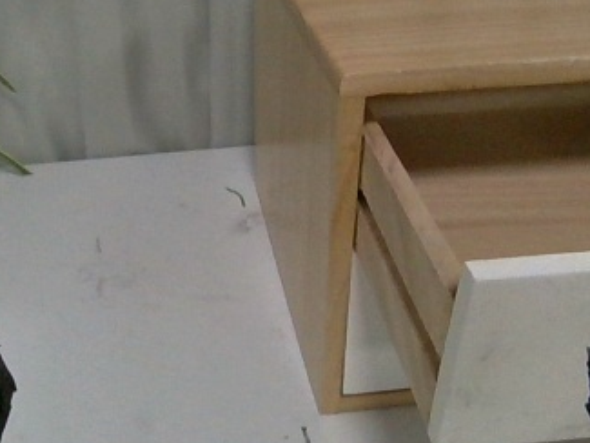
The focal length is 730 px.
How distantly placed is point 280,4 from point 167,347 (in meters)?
0.227

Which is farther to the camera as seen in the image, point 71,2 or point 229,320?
point 71,2

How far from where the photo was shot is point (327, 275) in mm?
365

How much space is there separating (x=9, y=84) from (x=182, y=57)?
149 millimetres

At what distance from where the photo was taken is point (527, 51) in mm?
333

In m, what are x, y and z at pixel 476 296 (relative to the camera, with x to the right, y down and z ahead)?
(0.053, 0.022, 0.222)

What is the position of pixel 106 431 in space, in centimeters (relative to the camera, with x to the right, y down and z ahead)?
(-10.8, 12.0, 40.9)

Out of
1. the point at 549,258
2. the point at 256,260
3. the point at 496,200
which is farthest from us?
the point at 256,260

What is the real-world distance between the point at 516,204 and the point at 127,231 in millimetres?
310

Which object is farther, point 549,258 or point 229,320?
point 229,320

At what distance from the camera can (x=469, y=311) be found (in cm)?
22.5

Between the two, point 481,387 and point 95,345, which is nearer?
point 481,387

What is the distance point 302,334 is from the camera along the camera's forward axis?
454mm

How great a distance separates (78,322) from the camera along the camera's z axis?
482 mm

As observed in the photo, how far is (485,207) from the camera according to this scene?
0.380 meters

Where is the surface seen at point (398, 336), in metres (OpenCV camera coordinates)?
(0.041, 0.046, 0.303)

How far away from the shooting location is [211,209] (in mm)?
602

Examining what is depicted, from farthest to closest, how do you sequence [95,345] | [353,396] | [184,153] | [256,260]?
[184,153]
[256,260]
[95,345]
[353,396]

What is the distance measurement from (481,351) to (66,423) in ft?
0.885

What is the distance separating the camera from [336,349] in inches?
15.54

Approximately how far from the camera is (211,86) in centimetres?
63.6

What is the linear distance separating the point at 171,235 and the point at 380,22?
0.897 ft

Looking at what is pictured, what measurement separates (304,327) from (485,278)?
0.242m
